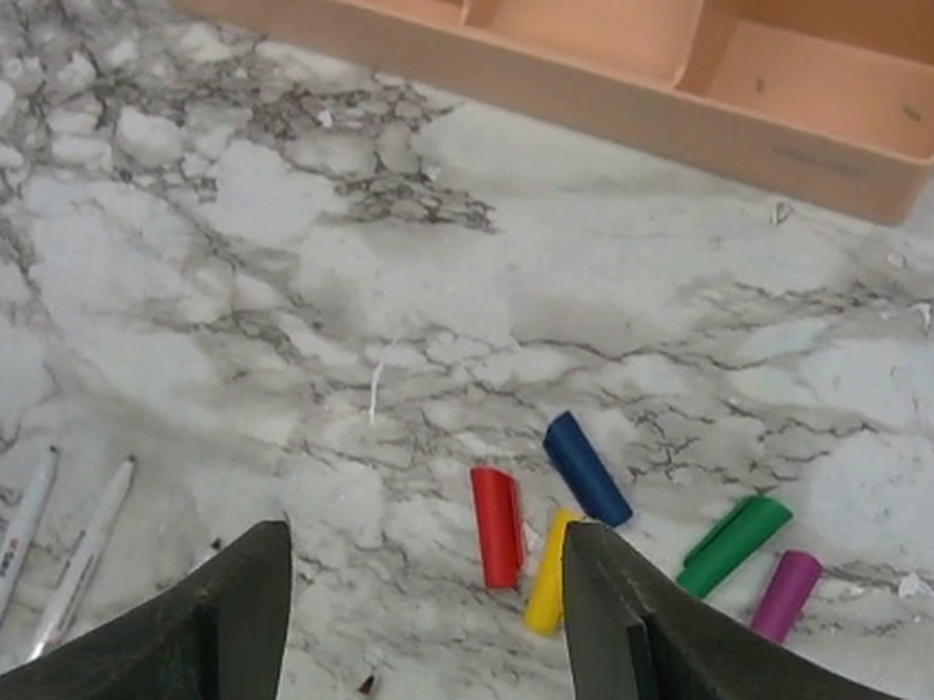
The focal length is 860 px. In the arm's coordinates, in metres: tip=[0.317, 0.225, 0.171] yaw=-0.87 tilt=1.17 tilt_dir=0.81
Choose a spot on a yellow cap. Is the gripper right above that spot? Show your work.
Yellow cap: pixel (545, 602)
Where the gripper would land: (549, 603)
Error right in the image ≈ -0.002 m
Error up in the image ≈ 0.001 m
Image right, in the arm's axes = (cos(yaw), sin(yaw)) = (cos(-0.87), sin(-0.87)) = (0.645, -0.764)
Image up, in the arm's axes = (-sin(yaw), cos(yaw)) = (0.764, 0.645)
Move = error right · image right + error up · image up = -0.002 · (0.645, -0.764) + 0.001 · (0.764, 0.645) = (-0.001, 0.002) m
Target = tip + move = (0.317, 0.225) + (-0.001, 0.002) = (0.316, 0.227) m
Length of the move = √((-0.001)² + 0.002²) = 0.002 m
Lined up (within 0.02 m)? 0.002 < 0.02, so yes
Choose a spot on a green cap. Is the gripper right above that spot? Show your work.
Green cap: pixel (760, 515)
Where the gripper would land: (549, 603)
Error right in the image ≈ 0.067 m
Error up in the image ≈ 0.026 m
Image right, in the arm's axes = (cos(yaw), sin(yaw)) = (cos(-0.87), sin(-0.87)) = (0.645, -0.764)
Image up, in the arm's axes = (-sin(yaw), cos(yaw)) = (0.764, 0.645)
Move = error right · image right + error up · image up = 0.067 · (0.645, -0.764) + 0.026 · (0.764, 0.645) = (0.063, -0.034) m
Target = tip + move = (0.317, 0.225) + (0.063, -0.034) = (0.380, 0.191) m
Length of the move = √(0.063² + (-0.034)²) = 0.072 m
Lined up (within 0.02 m)? 0.072 ≥ 0.02, so no
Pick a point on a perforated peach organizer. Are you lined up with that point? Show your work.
Perforated peach organizer: pixel (790, 47)
Where the gripper would land: (549, 603)
Error right in the image ≈ 0.096 m
Error up in the image ≈ 0.196 m
Image right, in the arm's axes = (cos(yaw), sin(yaw)) = (cos(-0.87), sin(-0.87)) = (0.645, -0.764)
Image up, in the arm's axes = (-sin(yaw), cos(yaw)) = (0.764, 0.645)
Move = error right · image right + error up · image up = 0.096 · (0.645, -0.764) + 0.196 · (0.764, 0.645) = (0.212, 0.053) m
Target = tip + move = (0.317, 0.225) + (0.212, 0.053) = (0.529, 0.278) m
Length of the move = √(0.212² + 0.053²) = 0.219 m
Lined up (within 0.02 m)? 0.219 ≥ 0.02, so no
